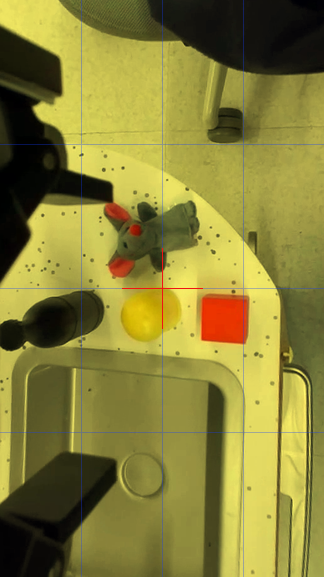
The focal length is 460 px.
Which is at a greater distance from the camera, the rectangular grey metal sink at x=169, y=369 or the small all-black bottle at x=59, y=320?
The rectangular grey metal sink
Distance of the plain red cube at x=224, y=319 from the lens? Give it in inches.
12.0 inches
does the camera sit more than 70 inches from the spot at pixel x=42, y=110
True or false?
False
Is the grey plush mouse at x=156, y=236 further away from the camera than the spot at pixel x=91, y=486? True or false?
True
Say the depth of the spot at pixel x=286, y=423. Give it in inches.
17.9 inches
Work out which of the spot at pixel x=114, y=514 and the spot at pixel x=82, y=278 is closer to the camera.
The spot at pixel x=82, y=278
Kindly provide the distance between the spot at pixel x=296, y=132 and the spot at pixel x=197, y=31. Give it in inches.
19.7 inches
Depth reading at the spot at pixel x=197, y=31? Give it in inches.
14.9 inches
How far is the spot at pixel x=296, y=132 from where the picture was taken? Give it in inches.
32.5 inches
